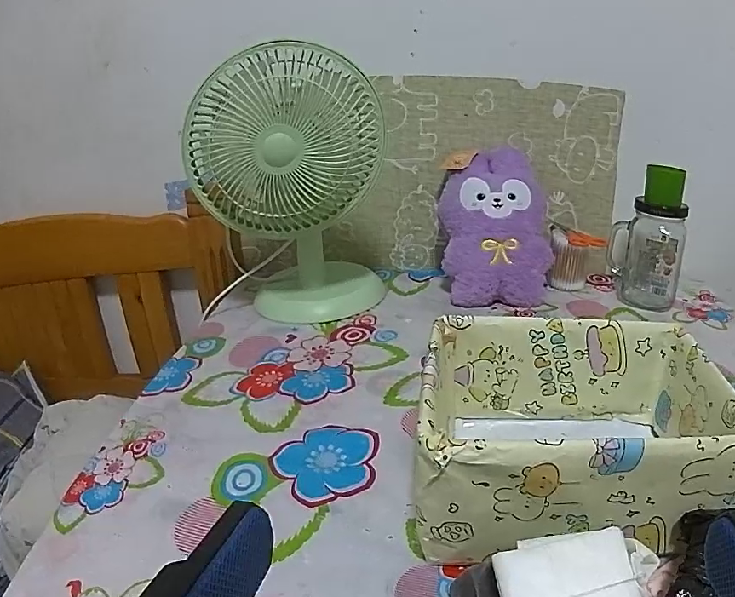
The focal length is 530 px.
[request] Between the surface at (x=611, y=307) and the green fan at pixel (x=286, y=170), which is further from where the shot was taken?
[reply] the surface at (x=611, y=307)
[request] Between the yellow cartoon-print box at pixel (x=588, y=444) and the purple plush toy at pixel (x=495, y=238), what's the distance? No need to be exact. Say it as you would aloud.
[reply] four hundred twenty-six millimetres
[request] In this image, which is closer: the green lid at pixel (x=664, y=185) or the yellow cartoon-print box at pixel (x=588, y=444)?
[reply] the yellow cartoon-print box
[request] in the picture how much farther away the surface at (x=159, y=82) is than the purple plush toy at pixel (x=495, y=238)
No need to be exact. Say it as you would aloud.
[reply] one hundred millimetres
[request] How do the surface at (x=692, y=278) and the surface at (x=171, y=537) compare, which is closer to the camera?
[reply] the surface at (x=171, y=537)
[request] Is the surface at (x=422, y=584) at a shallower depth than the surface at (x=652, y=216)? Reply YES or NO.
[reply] YES
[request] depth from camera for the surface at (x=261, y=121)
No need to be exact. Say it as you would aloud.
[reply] five hundred thirteen millimetres
